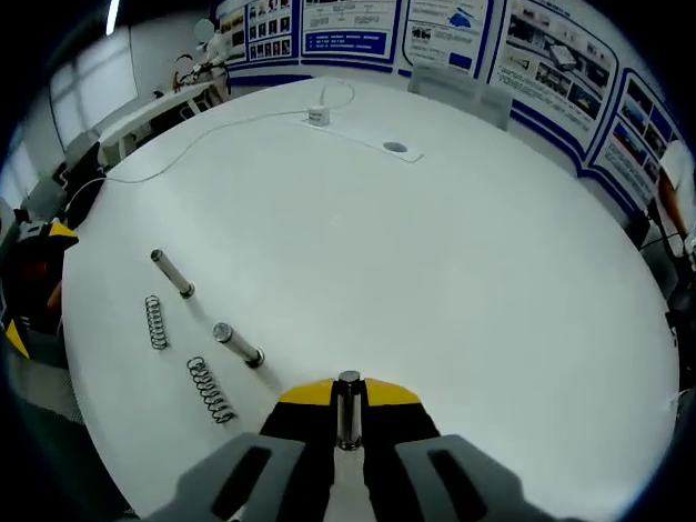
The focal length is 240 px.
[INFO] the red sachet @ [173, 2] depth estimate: not found
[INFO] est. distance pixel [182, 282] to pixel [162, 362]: 75 millimetres
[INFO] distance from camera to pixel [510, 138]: 566 millimetres
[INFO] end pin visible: yes
